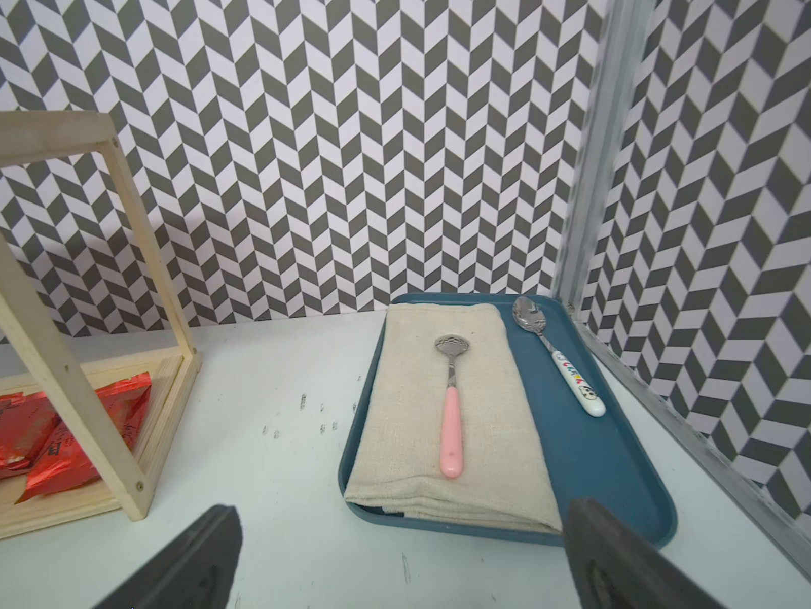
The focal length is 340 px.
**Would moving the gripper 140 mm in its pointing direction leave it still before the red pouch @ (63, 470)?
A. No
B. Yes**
A. No

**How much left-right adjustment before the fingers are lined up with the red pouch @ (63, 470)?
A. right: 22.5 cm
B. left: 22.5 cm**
B. left: 22.5 cm

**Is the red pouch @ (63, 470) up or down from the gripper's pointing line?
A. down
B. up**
A. down

